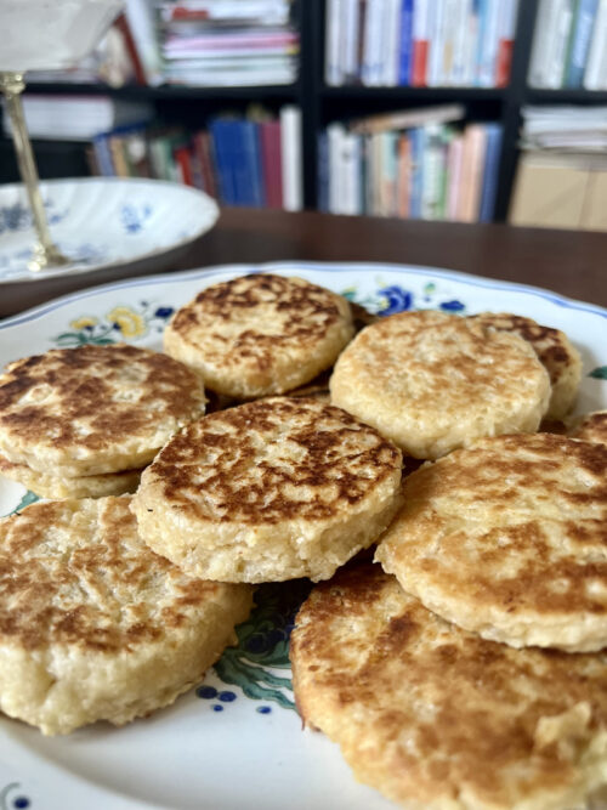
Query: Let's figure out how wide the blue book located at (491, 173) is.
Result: 0.1 feet
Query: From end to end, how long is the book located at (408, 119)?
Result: 0.8 feet
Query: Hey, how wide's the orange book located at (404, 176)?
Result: 0.1 feet
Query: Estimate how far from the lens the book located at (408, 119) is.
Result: 6.7 feet
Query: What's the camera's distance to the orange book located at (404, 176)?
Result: 6.9 feet
